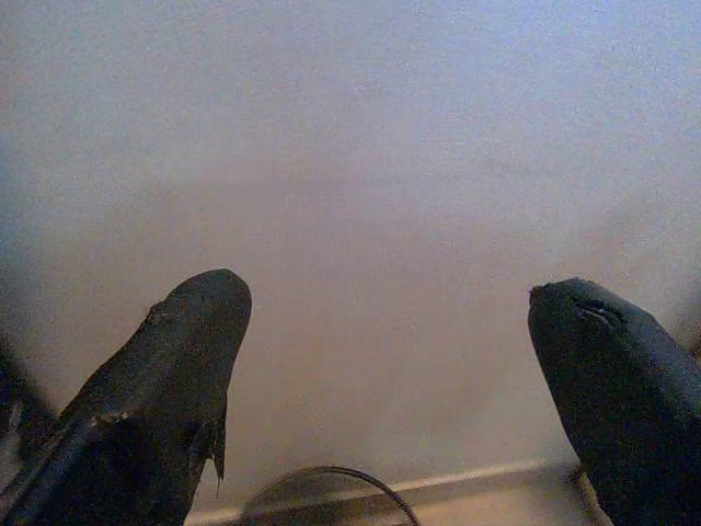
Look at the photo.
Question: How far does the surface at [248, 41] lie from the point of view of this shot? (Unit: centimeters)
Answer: 24.6 cm

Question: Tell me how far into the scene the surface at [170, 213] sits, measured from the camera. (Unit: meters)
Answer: 0.312 m

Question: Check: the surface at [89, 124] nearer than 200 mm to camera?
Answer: no

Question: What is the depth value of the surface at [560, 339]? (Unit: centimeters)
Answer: 8.7 cm

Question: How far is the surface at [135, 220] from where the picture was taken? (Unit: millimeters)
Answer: 311 mm

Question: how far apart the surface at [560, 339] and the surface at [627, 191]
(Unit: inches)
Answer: 13.7 in

